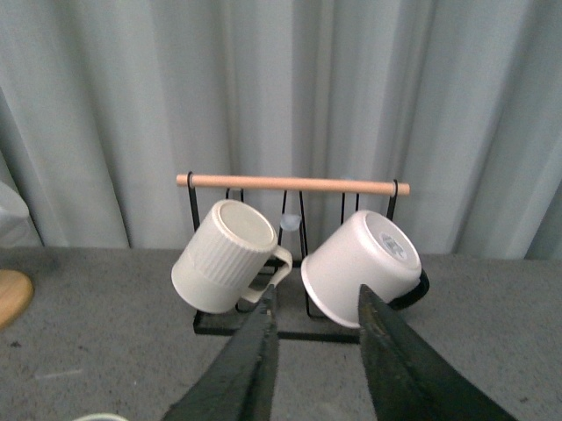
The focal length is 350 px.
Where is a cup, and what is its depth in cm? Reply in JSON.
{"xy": [233, 243], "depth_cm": 32.2}
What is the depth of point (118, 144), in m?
0.492
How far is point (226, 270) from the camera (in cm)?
33.7
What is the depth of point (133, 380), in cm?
36.7
